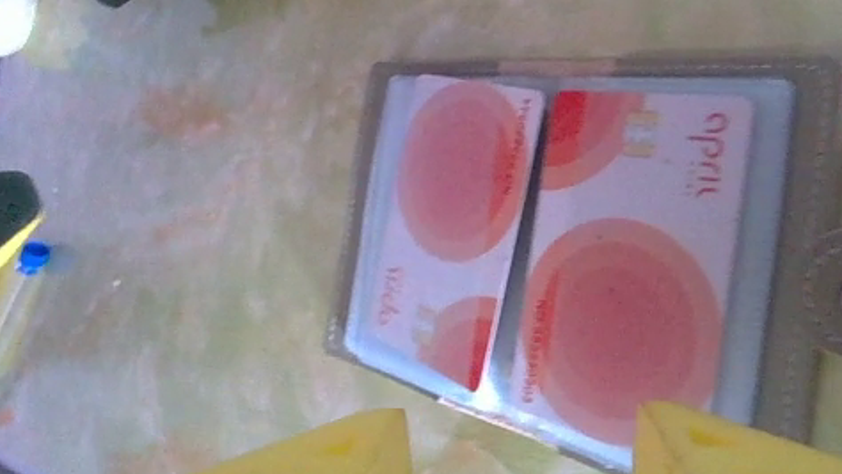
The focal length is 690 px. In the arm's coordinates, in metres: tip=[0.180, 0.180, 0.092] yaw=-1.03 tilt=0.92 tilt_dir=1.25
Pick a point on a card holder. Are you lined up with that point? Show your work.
Card holder: pixel (585, 247)
Going straight down, the gripper lands at: (748, 390)
Error right in the image ≈ -0.038 m
Error up in the image ≈ 0.034 m
Image right, in the arm's axes = (cos(yaw), sin(yaw)) = (cos(-1.03), sin(-1.03)) = (0.515, -0.857)
Image up, in the arm's axes = (-sin(yaw), cos(yaw)) = (0.857, 0.515)
Move = error right * image right + error up * image up = -0.038 * (0.515, -0.857) + 0.034 * (0.857, 0.515) = (0.010, 0.050) m
Goal = tip + move = (0.180, 0.180) + (0.010, 0.050) = (0.190, 0.230) m
Length of the move = sqrt(0.010^2 + 0.050^2) = 0.051 m
Lined up (within 0.02 m)? 0.051 >= 0.02, so no
